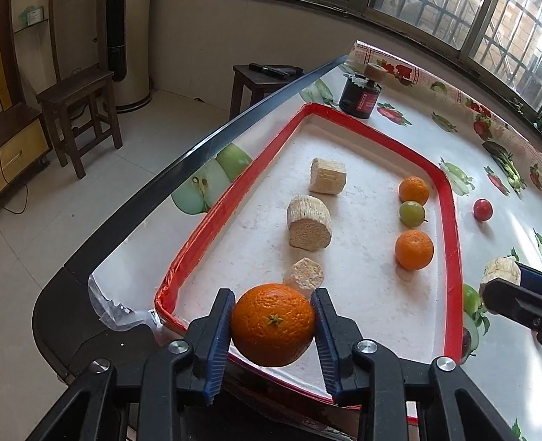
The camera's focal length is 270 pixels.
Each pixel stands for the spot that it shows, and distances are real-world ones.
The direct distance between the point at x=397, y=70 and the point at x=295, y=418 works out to 65.8 centimeters.
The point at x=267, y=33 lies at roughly 129.6 centimeters from the camera.
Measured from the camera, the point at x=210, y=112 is 173.9 centimeters away.
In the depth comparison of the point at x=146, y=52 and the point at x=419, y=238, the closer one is the point at x=419, y=238.
